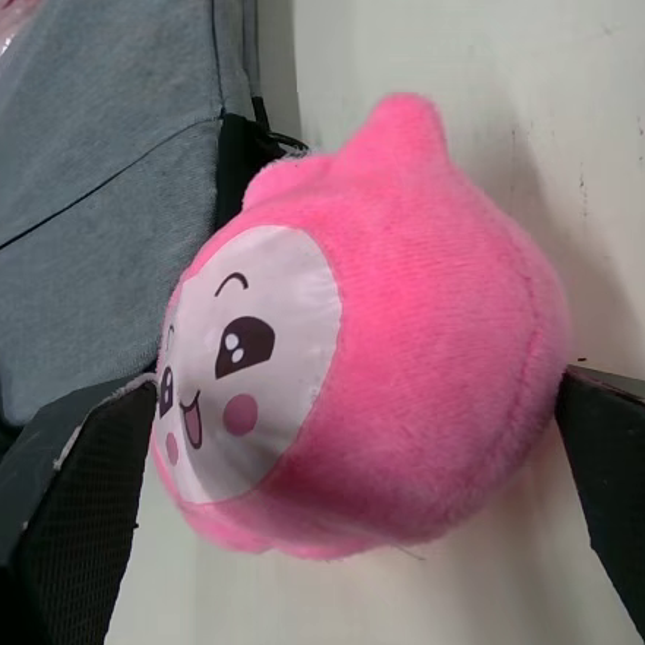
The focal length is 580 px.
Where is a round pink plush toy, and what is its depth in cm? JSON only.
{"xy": [360, 367], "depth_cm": 8.3}
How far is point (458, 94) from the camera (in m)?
0.157
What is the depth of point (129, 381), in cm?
10.0
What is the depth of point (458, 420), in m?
0.082
